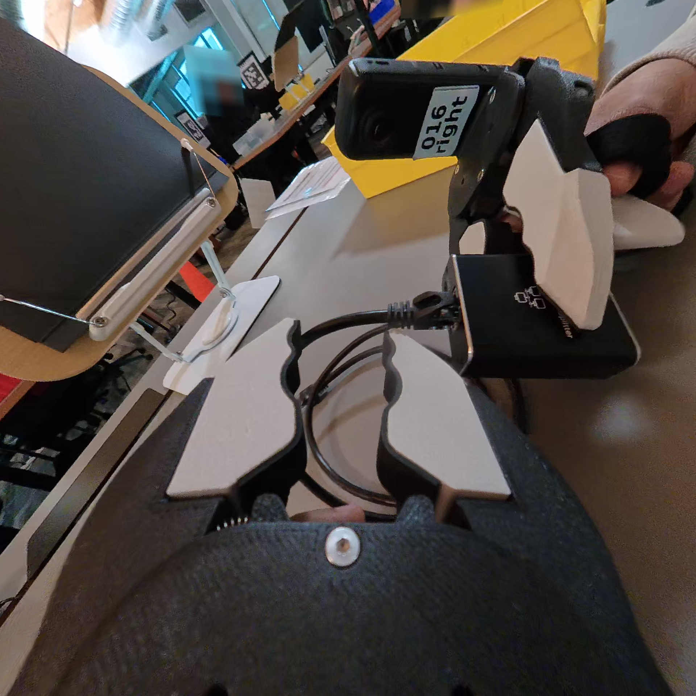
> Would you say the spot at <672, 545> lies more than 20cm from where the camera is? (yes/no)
no
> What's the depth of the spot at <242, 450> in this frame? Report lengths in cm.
Estimated at 7.1cm.
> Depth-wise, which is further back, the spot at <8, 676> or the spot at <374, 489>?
The spot at <8, 676>, it's more distant.
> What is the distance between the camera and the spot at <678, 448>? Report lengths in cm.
It's 12.5cm away.
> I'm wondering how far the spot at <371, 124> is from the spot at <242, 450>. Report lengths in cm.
About 18.1cm apart.
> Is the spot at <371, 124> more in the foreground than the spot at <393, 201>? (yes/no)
yes
